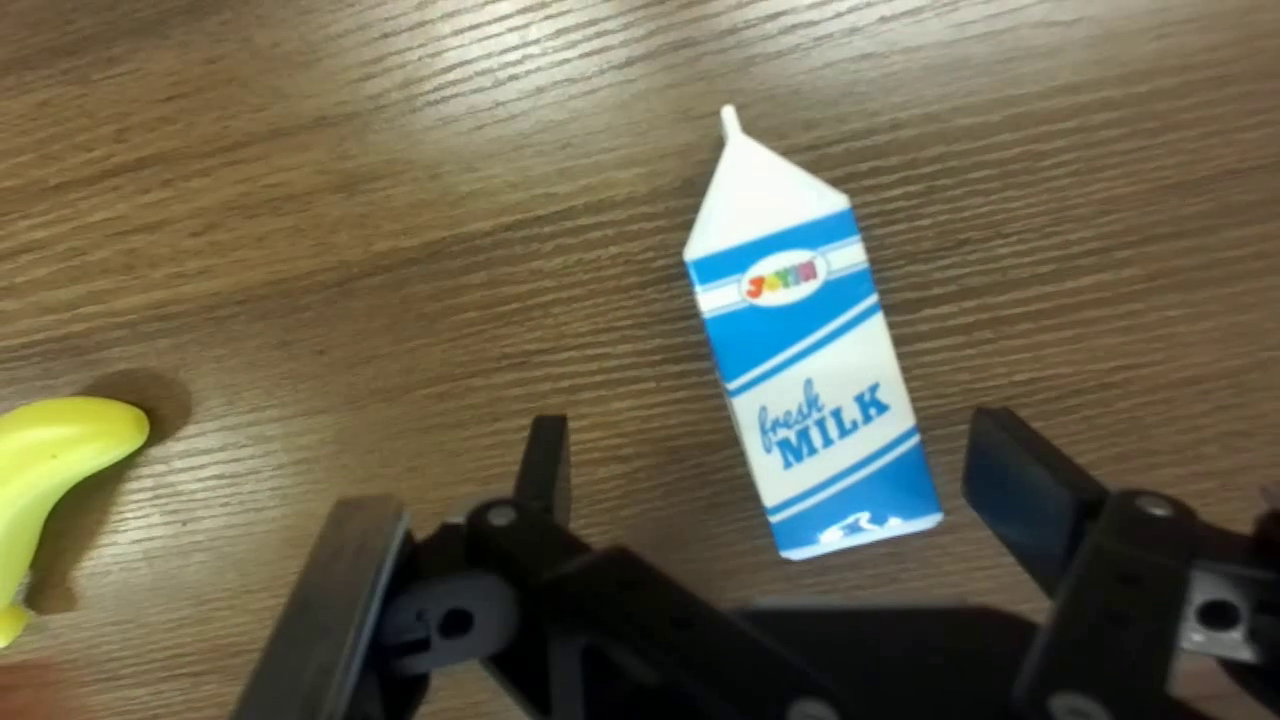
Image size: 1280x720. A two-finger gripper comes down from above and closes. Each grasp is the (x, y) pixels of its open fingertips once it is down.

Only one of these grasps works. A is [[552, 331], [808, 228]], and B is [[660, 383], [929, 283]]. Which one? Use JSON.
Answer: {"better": "B", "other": "finger_hits_object"}

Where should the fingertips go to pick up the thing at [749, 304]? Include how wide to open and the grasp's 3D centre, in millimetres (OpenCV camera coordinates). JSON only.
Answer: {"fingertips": [[675, 360], [906, 292]], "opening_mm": 61, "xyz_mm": [38, -9, 190]}

